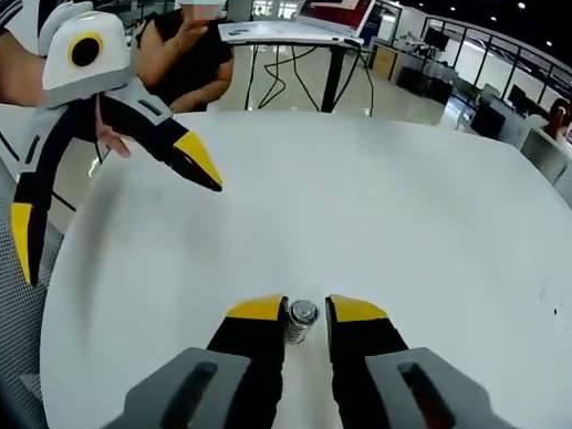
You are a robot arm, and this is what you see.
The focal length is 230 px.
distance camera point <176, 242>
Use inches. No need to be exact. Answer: It's 8 inches away.
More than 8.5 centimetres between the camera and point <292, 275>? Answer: Yes.
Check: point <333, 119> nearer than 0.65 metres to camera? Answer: Yes.
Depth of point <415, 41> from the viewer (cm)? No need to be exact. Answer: That's 326 centimetres.
